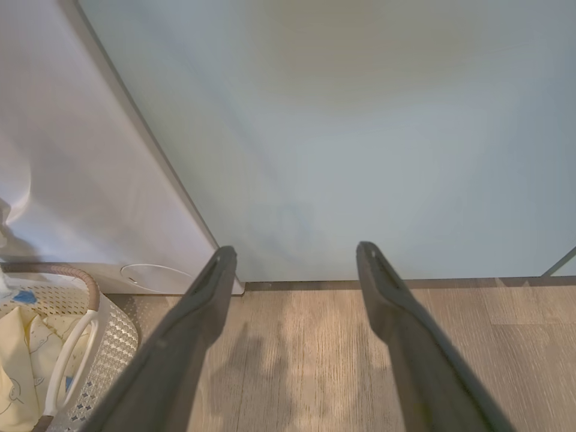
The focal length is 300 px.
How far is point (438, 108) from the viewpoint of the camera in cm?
18.7

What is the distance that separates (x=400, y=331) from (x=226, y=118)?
177mm

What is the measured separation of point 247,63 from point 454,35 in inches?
4.53

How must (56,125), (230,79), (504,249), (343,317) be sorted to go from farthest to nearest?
(343,317)
(504,249)
(56,125)
(230,79)

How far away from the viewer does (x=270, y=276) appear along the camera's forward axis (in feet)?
1.330

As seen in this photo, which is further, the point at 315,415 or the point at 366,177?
the point at 315,415

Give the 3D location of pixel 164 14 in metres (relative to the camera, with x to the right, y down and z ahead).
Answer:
(-0.065, -0.105, 0.151)

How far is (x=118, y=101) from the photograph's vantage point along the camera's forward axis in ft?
0.651

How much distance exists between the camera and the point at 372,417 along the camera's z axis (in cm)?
38.3

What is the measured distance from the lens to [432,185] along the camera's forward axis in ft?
0.809

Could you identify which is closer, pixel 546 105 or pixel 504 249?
pixel 546 105

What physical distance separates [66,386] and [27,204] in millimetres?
206

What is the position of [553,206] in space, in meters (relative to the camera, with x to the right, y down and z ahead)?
(0.254, -0.009, 0.262)

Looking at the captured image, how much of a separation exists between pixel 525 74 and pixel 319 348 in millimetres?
409

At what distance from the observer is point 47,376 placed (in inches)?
16.61

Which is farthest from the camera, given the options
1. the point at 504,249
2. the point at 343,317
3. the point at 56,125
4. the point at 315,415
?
the point at 343,317

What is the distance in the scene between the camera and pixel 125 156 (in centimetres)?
23.8

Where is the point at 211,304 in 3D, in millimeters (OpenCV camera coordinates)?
(-20, 24, 78)

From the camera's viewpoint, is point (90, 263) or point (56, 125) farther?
point (90, 263)

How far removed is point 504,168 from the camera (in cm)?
22.6

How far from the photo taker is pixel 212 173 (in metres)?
0.247

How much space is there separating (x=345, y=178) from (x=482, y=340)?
37.3 centimetres

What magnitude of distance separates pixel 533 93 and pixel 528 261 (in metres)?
0.270
